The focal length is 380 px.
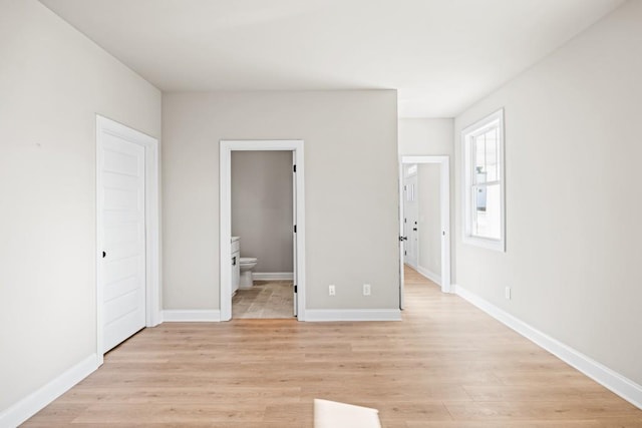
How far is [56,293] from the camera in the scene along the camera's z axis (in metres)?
2.62

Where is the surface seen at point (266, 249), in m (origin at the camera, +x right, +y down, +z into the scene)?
(-1.04, 0.67, 7.34)

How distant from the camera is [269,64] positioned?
3.63m

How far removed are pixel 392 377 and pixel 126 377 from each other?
2.01m

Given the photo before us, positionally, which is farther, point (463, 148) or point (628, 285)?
point (463, 148)

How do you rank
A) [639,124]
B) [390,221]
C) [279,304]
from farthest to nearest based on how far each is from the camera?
[279,304], [390,221], [639,124]

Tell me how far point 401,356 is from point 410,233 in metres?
5.53

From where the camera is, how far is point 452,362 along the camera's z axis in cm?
317

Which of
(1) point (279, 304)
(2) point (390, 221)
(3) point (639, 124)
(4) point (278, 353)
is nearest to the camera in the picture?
(3) point (639, 124)

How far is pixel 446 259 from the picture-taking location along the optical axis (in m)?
5.80

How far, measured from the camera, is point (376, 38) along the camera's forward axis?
3098 millimetres

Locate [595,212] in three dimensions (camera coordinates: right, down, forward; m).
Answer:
(2.05, -0.01, 2.87)

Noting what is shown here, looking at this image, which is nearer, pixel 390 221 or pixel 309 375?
pixel 309 375

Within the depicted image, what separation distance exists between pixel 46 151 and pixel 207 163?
1944 millimetres

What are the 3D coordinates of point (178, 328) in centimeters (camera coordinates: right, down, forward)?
(-154, 124, 416)

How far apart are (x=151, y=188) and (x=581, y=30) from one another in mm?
4212

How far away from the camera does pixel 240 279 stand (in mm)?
6496

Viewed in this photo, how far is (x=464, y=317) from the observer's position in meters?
4.47

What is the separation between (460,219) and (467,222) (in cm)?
19

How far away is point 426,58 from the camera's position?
138 inches

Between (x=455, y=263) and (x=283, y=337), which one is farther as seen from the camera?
(x=455, y=263)

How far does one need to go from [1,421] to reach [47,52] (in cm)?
228

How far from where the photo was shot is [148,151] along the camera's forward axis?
4199 millimetres
